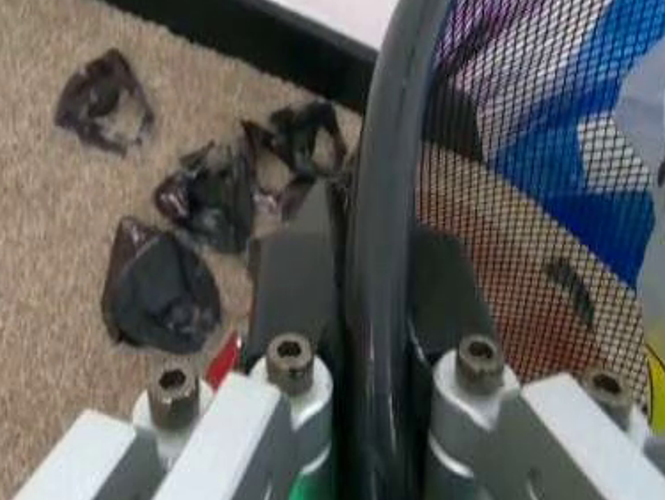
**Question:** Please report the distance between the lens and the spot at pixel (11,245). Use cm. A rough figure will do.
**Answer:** Seen from the camera, the spot at pixel (11,245) lies at a depth of 33 cm.

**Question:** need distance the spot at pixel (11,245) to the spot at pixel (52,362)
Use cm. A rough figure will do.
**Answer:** The direct distance between the spot at pixel (11,245) and the spot at pixel (52,362) works out to 6 cm.

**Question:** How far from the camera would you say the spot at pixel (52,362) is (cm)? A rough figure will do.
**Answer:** The spot at pixel (52,362) sits 32 cm from the camera.

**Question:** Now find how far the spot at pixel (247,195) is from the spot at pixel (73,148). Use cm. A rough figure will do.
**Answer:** Going straight from the spot at pixel (73,148) to the spot at pixel (247,195) covers 12 cm.

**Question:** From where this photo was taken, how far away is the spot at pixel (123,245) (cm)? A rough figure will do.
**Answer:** In camera coordinates, the spot at pixel (123,245) has a depth of 35 cm.

